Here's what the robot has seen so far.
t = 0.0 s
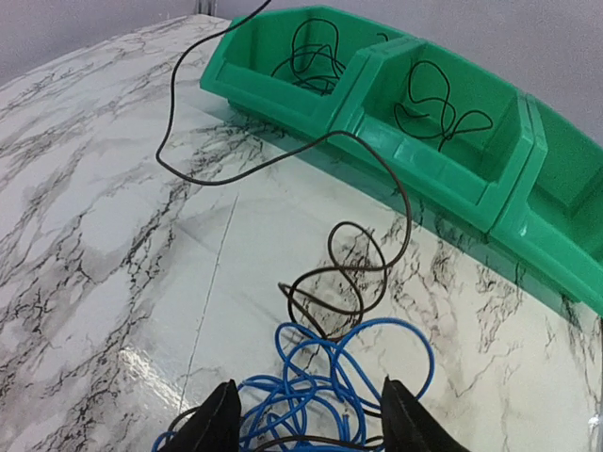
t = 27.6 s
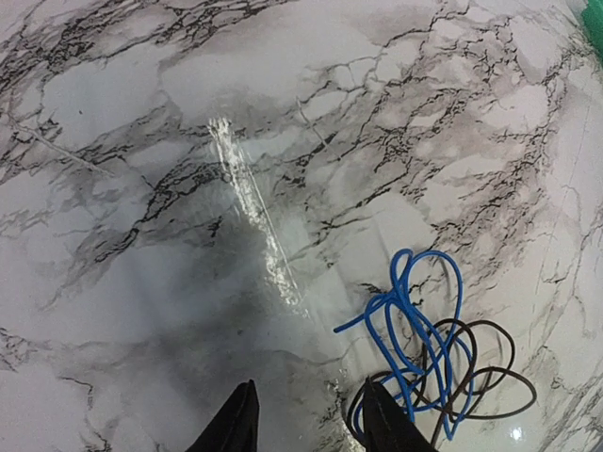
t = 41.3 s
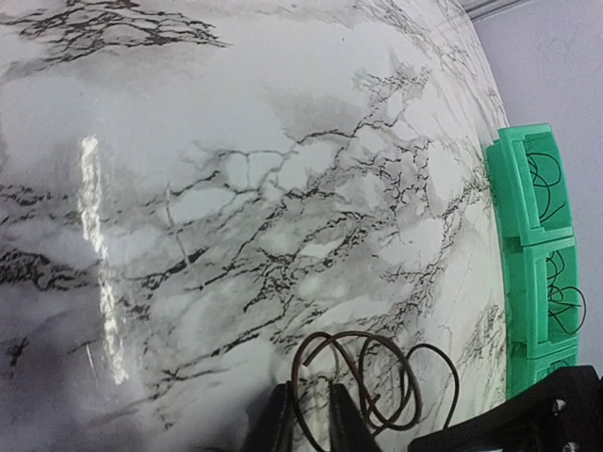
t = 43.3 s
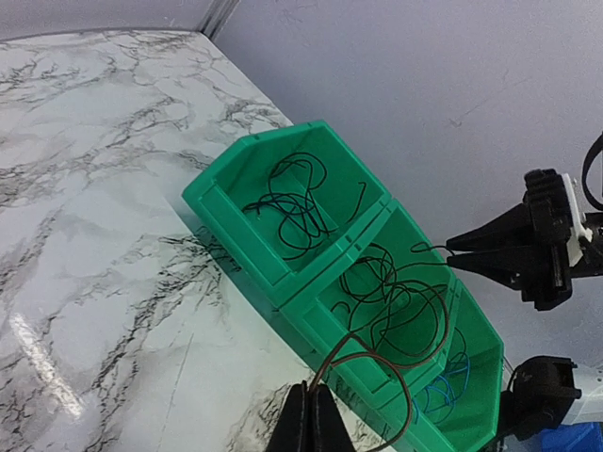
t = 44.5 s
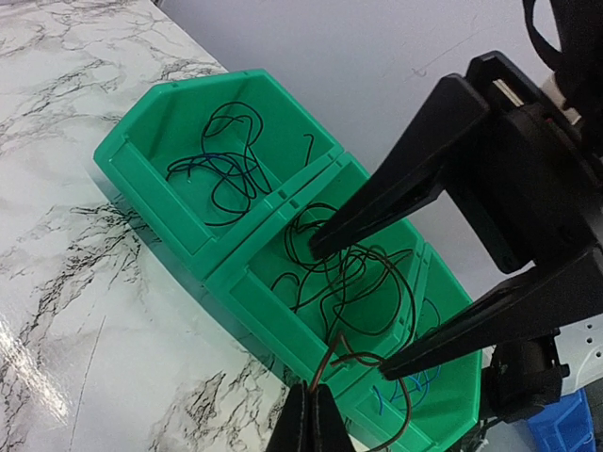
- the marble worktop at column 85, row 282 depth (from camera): 166 millimetres
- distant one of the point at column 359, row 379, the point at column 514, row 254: the point at column 359, row 379
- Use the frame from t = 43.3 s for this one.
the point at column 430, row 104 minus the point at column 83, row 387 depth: 269 millimetres
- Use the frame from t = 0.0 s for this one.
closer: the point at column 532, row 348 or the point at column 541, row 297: the point at column 532, row 348
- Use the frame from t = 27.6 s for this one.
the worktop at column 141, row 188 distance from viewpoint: 105 millimetres
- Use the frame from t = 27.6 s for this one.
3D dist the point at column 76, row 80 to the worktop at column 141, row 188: 62 millimetres
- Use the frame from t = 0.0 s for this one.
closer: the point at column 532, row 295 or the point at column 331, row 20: the point at column 532, row 295
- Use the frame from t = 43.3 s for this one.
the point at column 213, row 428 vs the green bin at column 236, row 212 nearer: the point at column 213, row 428
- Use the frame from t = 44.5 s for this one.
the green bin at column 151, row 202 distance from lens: 188 millimetres
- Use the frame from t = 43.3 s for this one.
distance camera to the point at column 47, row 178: 194 millimetres
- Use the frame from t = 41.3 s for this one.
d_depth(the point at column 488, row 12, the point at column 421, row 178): 302 millimetres
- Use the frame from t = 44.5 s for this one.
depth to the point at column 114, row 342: 161 millimetres
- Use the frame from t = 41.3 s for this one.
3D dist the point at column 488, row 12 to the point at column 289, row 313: 727 millimetres
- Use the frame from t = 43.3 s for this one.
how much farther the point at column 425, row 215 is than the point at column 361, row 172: 135 millimetres
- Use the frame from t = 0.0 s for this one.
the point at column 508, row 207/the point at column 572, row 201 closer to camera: the point at column 508, row 207
